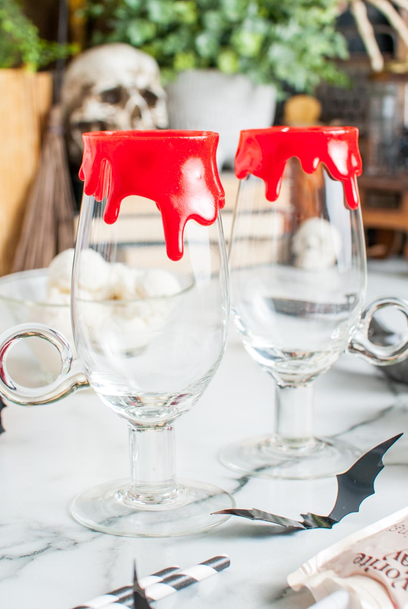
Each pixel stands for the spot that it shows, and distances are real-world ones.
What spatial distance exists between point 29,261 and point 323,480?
798 mm

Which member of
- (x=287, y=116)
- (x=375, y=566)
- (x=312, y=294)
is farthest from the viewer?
(x=287, y=116)

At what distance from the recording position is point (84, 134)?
43cm

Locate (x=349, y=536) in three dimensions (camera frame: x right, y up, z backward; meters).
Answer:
(0.07, -0.11, -0.40)

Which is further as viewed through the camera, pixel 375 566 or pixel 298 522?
pixel 298 522

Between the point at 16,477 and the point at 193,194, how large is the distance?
0.24 metres

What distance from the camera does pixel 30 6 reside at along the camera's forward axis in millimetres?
1423

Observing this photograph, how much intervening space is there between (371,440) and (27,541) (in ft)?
0.90

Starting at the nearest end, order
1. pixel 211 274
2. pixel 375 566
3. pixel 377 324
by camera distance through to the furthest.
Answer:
pixel 375 566
pixel 211 274
pixel 377 324

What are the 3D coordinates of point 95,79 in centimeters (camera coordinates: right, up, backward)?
(-16, 33, -122)

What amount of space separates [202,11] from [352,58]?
33cm

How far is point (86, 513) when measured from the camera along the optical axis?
472 millimetres

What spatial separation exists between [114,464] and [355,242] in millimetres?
223

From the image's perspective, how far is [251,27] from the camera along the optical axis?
1.31m

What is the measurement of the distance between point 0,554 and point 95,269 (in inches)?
6.3

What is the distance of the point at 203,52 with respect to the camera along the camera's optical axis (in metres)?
1.31

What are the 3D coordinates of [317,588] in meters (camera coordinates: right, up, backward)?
(0.05, -0.13, -0.37)

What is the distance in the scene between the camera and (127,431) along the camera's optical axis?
0.63 m

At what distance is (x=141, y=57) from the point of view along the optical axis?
1.25m

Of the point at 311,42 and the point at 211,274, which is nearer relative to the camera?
the point at 211,274

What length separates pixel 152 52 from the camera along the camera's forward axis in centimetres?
133

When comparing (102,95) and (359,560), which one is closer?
(359,560)

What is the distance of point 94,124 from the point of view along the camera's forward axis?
4.03 ft
